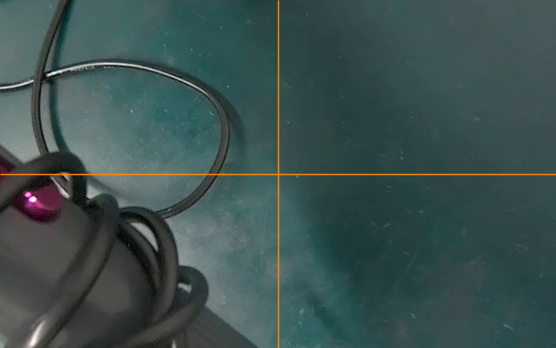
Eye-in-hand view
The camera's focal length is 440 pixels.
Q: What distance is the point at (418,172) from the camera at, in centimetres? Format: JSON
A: {"estimate_cm": 24.2}
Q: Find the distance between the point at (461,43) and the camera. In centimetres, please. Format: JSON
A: {"estimate_cm": 24.8}
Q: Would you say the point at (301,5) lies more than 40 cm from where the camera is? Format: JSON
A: {"estimate": false}
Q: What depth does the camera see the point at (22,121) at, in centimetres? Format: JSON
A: {"estimate_cm": 25.6}
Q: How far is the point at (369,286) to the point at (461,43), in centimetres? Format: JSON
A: {"estimate_cm": 13.0}
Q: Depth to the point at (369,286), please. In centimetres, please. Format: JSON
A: {"estimate_cm": 23.7}
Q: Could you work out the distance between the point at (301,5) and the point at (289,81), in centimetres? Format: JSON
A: {"estimate_cm": 4.2}
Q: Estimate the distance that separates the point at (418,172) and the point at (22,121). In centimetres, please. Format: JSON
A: {"estimate_cm": 23.6}
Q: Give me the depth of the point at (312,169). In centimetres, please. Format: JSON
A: {"estimate_cm": 24.4}
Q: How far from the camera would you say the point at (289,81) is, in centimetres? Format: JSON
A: {"estimate_cm": 25.0}
